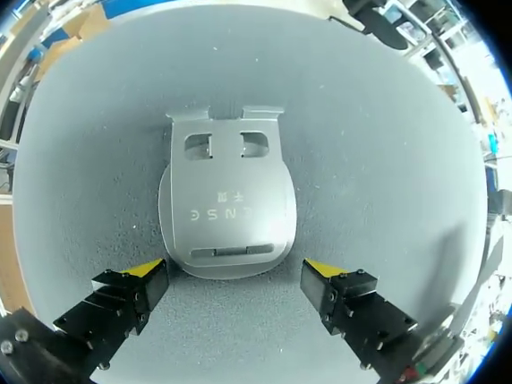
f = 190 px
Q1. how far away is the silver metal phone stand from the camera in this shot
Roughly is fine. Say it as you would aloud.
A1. Nine centimetres.

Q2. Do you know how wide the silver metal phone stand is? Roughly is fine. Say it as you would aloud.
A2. Nine centimetres.

